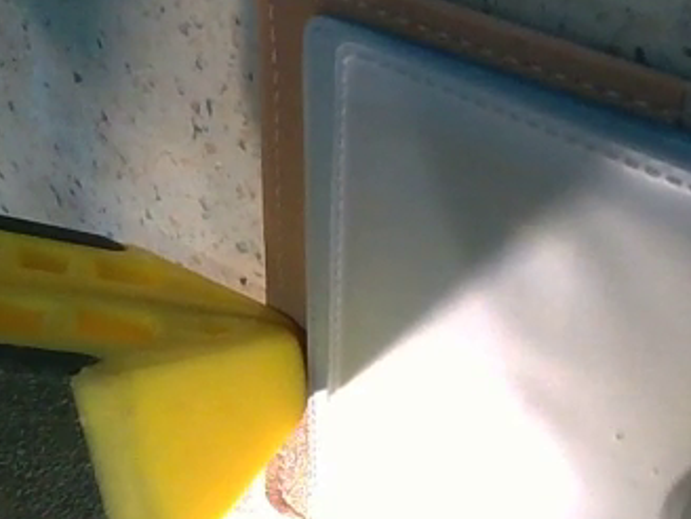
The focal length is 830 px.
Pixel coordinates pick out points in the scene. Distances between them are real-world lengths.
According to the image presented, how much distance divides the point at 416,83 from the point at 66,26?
0.10 meters

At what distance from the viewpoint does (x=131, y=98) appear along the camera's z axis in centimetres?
15.6

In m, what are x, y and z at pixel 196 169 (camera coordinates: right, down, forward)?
(-0.025, -0.015, 0.149)

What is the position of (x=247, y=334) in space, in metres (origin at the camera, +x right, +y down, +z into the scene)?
(-0.014, 0.011, 0.122)

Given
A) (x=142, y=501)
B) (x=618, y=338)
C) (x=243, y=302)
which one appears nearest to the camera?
(x=618, y=338)

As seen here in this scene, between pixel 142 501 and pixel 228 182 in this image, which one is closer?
pixel 142 501

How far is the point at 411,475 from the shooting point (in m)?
0.12

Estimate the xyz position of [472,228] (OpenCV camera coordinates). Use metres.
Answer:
(0.015, -0.003, 0.093)

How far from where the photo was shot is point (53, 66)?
0.17 m

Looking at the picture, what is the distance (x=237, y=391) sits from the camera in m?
0.12

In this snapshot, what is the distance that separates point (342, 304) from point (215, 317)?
0.80 inches

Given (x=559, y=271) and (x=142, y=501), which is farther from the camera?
(x=142, y=501)

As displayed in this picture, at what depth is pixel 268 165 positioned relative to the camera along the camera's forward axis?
0.13 meters

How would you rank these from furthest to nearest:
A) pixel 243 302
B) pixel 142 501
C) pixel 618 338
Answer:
1. pixel 243 302
2. pixel 142 501
3. pixel 618 338

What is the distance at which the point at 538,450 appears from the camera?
9.7cm

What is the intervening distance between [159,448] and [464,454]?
0.04 metres

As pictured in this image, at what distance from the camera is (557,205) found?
0.08m

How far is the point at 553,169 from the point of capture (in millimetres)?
82

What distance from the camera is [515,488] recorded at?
0.338 feet

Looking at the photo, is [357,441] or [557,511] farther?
[357,441]

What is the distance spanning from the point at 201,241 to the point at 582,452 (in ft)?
0.29

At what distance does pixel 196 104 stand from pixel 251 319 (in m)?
0.04

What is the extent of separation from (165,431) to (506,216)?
0.05m
